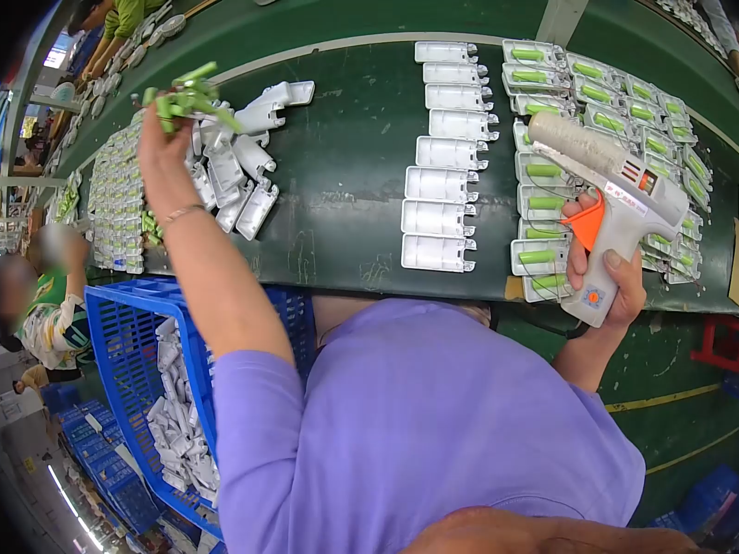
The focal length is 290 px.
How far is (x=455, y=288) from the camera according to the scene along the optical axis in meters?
0.36

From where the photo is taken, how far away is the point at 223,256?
0.25 metres

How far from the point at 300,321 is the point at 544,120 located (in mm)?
627

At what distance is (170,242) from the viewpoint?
23.8cm

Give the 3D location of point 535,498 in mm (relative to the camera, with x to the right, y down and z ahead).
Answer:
(103, 142, 116)

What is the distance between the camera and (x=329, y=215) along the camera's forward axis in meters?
0.40

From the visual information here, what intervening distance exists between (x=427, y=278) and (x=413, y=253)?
38 mm

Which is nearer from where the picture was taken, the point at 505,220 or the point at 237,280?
the point at 237,280

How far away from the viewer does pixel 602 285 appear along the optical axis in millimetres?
190

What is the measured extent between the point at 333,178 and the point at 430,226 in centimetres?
15.5

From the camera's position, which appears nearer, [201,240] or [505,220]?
[201,240]

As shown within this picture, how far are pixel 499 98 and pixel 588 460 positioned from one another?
0.44 meters

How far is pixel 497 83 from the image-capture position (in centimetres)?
30.5

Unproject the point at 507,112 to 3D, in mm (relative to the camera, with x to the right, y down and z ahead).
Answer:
(186, -233, 312)

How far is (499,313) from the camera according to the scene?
1.547 ft

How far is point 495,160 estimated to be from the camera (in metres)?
0.33

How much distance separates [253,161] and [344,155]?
0.15 m

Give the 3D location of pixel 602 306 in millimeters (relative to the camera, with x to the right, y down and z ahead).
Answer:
(210, 25, 193)

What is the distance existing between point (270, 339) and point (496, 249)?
0.29 metres

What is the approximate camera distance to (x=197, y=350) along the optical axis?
294 millimetres
